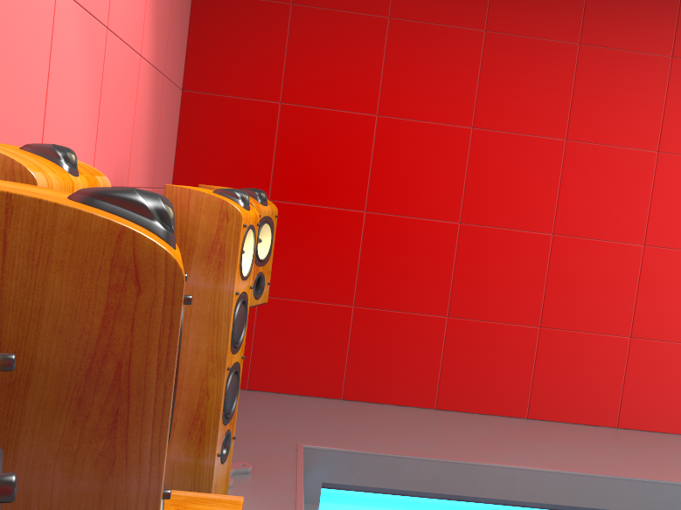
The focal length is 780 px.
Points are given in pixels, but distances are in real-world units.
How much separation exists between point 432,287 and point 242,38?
1.61 meters

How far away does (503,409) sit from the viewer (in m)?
4.14

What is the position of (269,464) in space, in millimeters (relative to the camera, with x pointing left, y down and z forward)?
(275, 814, 3025)

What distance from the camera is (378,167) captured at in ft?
13.1

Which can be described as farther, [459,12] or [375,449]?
[459,12]

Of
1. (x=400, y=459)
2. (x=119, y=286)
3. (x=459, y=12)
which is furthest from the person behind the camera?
(x=459, y=12)

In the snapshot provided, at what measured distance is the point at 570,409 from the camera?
13.6ft

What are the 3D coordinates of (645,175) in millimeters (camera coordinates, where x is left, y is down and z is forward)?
(-1614, -418, 4074)

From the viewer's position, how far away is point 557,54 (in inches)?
157

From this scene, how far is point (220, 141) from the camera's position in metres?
3.95

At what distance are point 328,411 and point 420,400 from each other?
552 millimetres

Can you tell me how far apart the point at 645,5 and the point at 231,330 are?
3.03 metres

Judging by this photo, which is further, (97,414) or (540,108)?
(540,108)

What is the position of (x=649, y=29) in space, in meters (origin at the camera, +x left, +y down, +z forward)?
(-1.61, -1.18, 4.01)

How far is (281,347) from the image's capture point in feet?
13.3

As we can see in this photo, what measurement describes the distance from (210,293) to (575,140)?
101 inches

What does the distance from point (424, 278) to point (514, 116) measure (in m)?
0.96

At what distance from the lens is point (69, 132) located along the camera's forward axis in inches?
85.5

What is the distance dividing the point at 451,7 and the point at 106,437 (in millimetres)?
3627

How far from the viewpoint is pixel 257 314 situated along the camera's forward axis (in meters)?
4.04

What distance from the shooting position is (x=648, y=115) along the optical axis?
4049mm

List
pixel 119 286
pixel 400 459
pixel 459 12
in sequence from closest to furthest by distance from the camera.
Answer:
pixel 119 286
pixel 400 459
pixel 459 12
